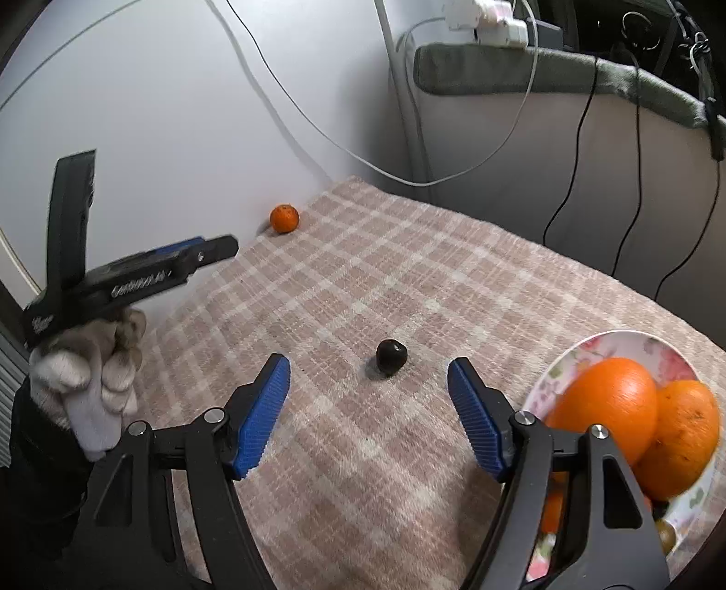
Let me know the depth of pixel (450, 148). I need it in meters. About 0.409 m.
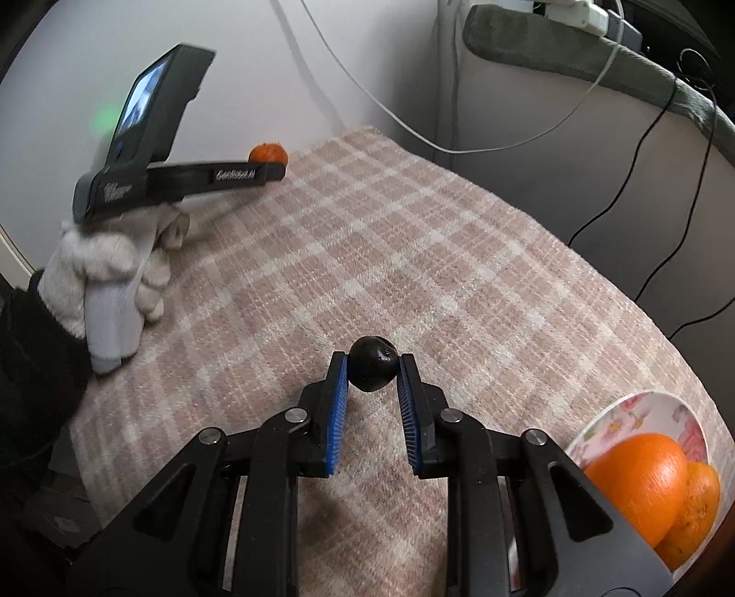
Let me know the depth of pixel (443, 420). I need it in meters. About 0.074 m.
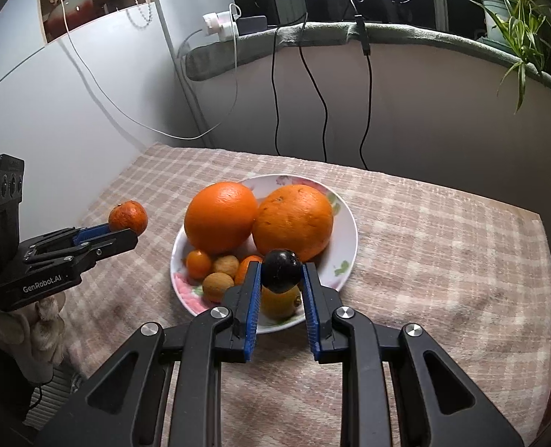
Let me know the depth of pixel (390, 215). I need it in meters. About 0.231 m.
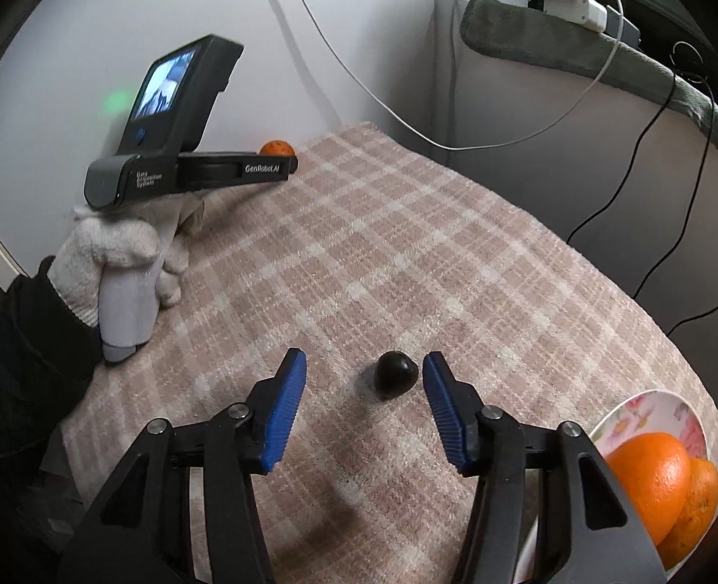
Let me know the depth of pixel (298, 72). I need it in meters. About 0.237 m.
